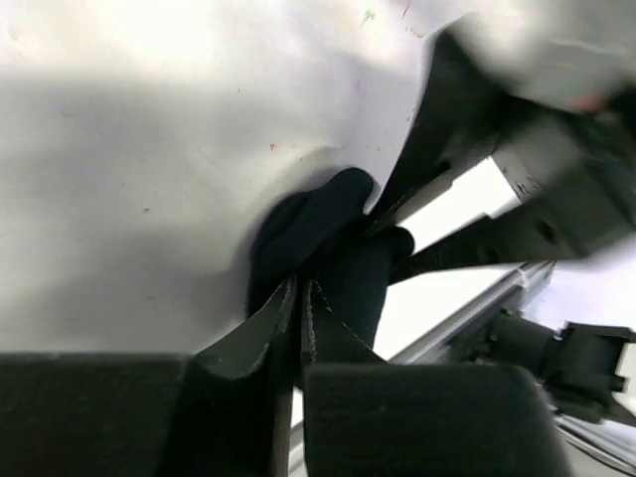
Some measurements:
(1) Check: the surface at 383,257 nearer than 10 cm to camera? Answer yes or no.
Solution: no
(2) The black sock at 311,226 — depth? Round it.
Solution: 16 cm
(3) How far does the surface at 351,324 lie from the point of view of this shot? Round it.
Solution: 15 cm
(4) Need depth of the surface at 251,119 from the camera. Round it.
Solution: 15 cm
(5) As seen in the photo, which lies farther from the camera: the surface at 290,258 or the surface at 108,185?
Solution: the surface at 290,258
(6) What's the z-distance of the surface at 52,184 from the camera? Round it.
Solution: 10 cm
(7) How far into the scene is the surface at 397,358, counting from the camera? Round it.
Solution: 30 cm
